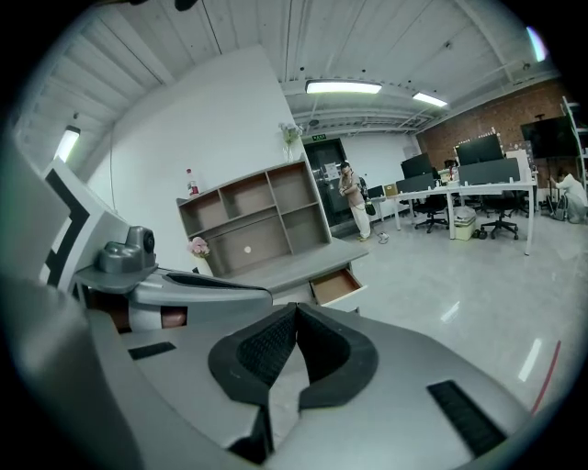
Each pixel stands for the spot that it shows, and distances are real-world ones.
Straight-line distance, the point at (299, 145) to the point at (333, 183): 307.0 cm.
The point at (405, 151) appears at a camera distance of 356.9 cm.
From where the picture was taken, the point at (264, 244) is about 97.2 cm away.
From where the picture was taken, the point at (405, 274) is about 128.8 cm away.
Measured from the camera, the point at (310, 317) is 8.1 cm away.
The 3D distance between the point at (310, 317) and the point at (405, 151) comes to 580.3 cm.
